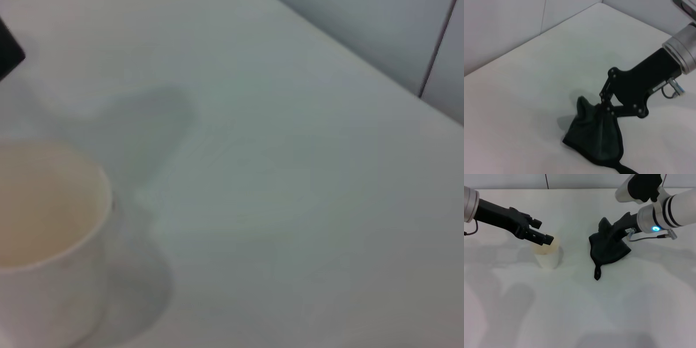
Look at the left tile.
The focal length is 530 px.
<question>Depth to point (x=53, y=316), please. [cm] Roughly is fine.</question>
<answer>~24cm</answer>
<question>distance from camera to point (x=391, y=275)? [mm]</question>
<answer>~309mm</answer>
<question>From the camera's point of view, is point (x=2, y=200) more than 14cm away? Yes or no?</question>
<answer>yes</answer>
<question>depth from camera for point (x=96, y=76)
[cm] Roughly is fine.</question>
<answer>~43cm</answer>
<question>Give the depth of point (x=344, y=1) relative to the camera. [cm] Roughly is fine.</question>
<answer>~47cm</answer>
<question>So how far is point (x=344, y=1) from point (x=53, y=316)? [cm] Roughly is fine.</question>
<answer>~36cm</answer>
